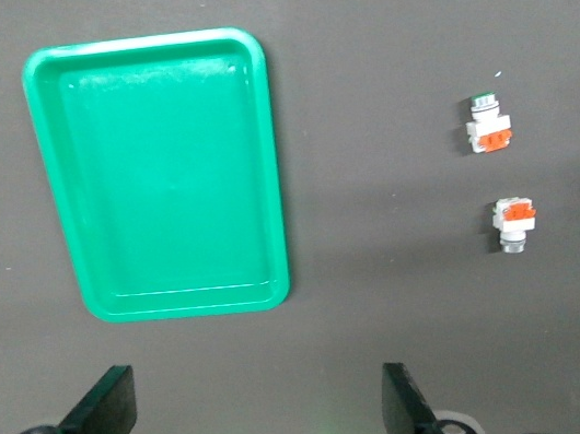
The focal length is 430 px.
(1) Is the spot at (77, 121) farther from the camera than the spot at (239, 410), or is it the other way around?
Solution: The spot at (239, 410)
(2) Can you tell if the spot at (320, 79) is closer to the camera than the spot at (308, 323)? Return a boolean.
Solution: True
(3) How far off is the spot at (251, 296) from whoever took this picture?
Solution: ~54.0 centimetres
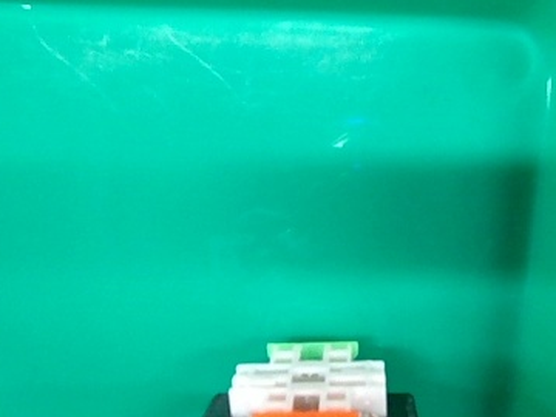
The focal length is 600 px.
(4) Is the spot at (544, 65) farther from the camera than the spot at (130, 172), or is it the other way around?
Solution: The spot at (130, 172)
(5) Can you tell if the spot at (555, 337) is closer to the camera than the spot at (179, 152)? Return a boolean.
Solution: True
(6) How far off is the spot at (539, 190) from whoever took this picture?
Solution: ~14.3 centimetres
